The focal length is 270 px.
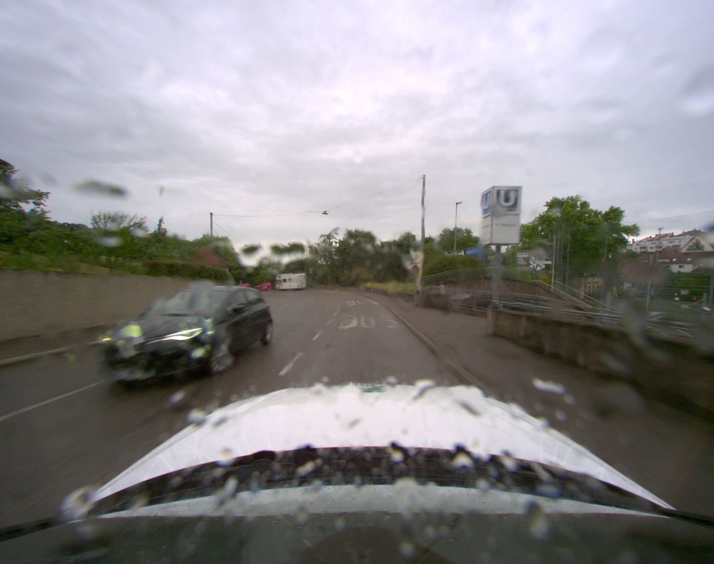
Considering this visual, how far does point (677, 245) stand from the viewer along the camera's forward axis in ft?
53.7

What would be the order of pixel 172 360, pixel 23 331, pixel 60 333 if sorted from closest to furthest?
pixel 172 360 < pixel 23 331 < pixel 60 333

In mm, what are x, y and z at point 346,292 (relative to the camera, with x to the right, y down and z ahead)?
(-1381, 1398, 35864)

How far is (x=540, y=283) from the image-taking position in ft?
81.7

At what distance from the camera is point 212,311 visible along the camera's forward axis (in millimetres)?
4959

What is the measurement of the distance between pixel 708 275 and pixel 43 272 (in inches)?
1174

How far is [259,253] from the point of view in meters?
56.5

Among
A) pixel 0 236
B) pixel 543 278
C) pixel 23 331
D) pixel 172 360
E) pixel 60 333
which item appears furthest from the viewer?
pixel 543 278

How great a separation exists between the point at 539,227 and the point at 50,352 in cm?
6247

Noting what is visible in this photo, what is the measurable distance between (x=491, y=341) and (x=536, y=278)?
889 inches

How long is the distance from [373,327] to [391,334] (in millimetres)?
1546

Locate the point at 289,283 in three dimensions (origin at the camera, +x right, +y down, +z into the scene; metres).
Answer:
(-11.91, 0.21, 47.96)

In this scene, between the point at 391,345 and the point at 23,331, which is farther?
the point at 23,331

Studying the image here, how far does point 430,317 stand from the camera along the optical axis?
11.4m

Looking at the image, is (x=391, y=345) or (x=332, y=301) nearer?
(x=391, y=345)

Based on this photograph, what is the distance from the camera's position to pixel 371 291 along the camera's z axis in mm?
34055

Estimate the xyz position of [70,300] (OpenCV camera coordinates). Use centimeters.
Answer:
(-882, 56, 845)

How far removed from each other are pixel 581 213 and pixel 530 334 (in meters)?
53.1

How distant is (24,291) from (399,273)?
52.4m

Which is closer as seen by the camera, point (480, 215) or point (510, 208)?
point (510, 208)

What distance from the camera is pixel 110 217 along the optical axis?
1182 cm

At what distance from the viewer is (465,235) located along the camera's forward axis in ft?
211

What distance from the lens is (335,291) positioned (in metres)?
38.7
